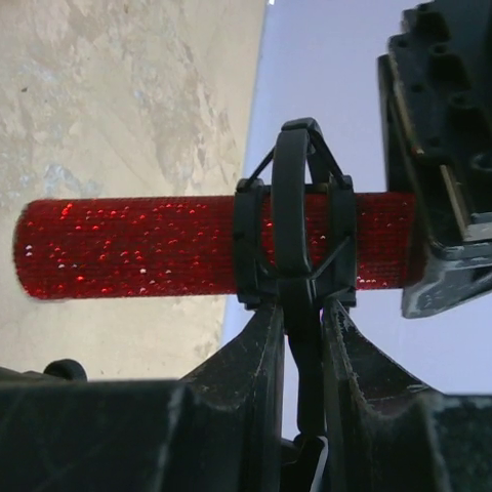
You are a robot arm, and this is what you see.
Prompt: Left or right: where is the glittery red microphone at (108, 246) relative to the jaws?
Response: left

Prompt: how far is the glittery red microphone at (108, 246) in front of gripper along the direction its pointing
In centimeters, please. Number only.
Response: 1

